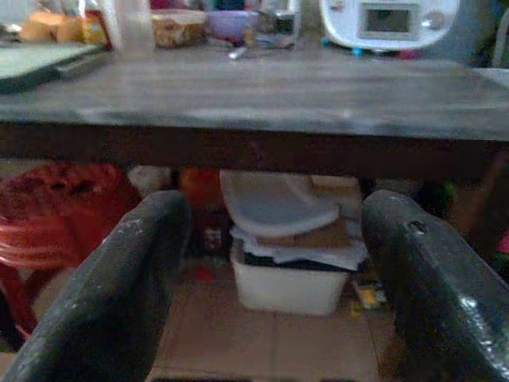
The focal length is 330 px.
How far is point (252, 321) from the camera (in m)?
0.922
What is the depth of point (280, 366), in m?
0.826
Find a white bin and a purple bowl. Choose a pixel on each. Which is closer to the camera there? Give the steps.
White bin: at (278, 290), depth ≈ 87.1 cm
Purple bowl: at (225, 24), depth ≈ 75.2 cm
Depths: 75.2 < 87.1
Closer: purple bowl
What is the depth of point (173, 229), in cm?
8.5
